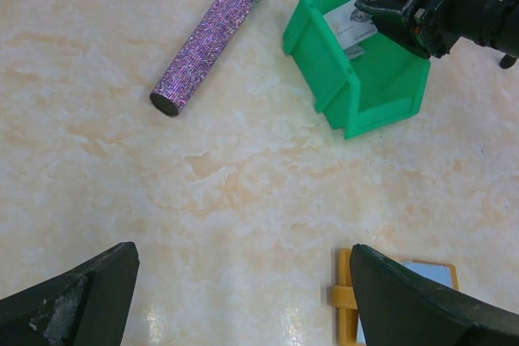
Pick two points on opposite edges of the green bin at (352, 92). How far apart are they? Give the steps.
Real span ≈ 18.9 cm
Edges: (290, 22), (408, 116)
Span in the image = √((408 − 290)² + (116 − 22)²) = 151 px
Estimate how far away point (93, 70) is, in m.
0.405
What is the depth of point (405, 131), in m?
0.495
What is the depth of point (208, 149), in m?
0.411
